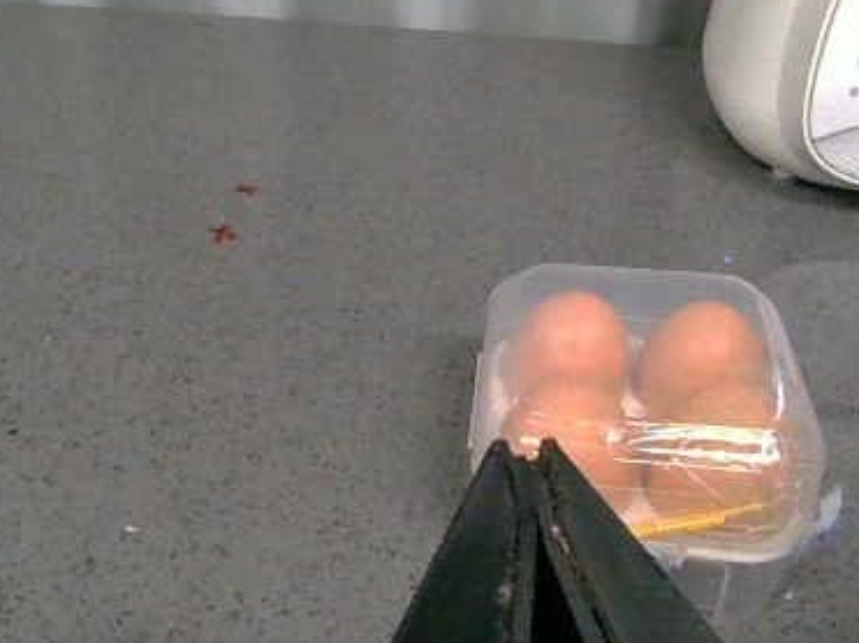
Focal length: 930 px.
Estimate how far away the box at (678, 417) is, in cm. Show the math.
Real span ≈ 11.8 cm
Edge pixels: (492, 301), (816, 504)
Apparent span = √((816 − 492)² + (504 − 301)²) = 382 px
Distance from the camera = focal length × real span / apparent span = 930 × 11.8 / 382 = 28.7 cm
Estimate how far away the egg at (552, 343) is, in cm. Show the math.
Real span ≈ 4.0 cm
Edge pixels: (509, 345), (627, 342)
Apparent span = √((627 − 509)² + (345 − 342)²) = 118 px
Distance from the camera = focal length × real span / apparent span = 930 × 4.0 / 118 = 31.5 cm
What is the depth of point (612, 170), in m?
0.53
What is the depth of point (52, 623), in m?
0.26
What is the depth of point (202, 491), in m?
0.31
